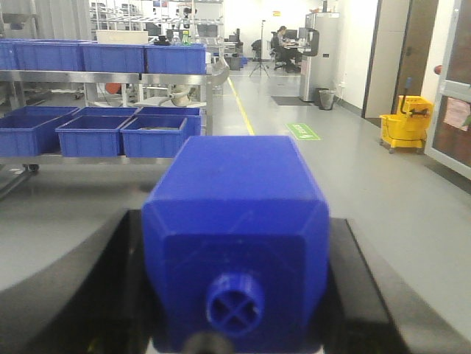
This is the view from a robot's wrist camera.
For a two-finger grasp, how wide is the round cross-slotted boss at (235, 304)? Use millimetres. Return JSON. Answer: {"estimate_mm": 12}
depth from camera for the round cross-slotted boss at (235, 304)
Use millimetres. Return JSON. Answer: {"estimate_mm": 78}
